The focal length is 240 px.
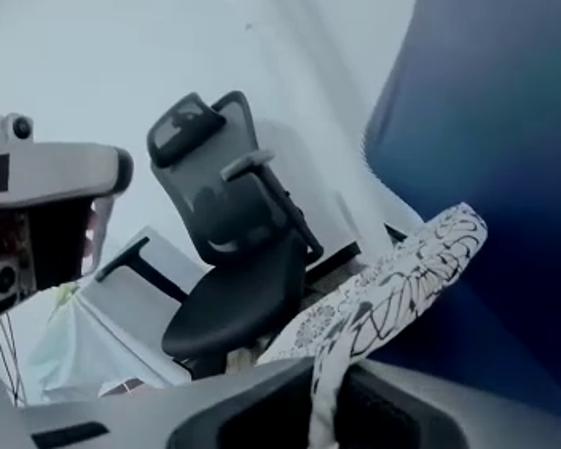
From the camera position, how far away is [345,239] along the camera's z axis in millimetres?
1316

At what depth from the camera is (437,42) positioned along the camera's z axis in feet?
0.624

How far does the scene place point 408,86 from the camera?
0.253 metres

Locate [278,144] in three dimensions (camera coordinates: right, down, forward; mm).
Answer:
(-17, -390, 1149)

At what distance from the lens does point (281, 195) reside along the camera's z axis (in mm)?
655

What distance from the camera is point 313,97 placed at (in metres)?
0.598

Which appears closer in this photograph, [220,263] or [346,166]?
[346,166]

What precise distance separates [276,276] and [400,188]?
0.398 meters

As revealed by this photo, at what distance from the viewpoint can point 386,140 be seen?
0.321 metres

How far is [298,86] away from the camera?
59.3cm

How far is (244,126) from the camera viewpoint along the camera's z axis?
0.896m

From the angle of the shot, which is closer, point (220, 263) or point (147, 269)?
point (147, 269)

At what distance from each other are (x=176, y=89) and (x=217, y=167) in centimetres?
46.6

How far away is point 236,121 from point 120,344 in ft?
2.764

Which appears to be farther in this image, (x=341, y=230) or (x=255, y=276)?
(x=341, y=230)

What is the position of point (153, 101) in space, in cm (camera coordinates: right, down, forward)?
(-59.9, -57.2, 102.8)

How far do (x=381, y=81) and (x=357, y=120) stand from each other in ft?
0.817

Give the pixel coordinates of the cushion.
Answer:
(389,288)
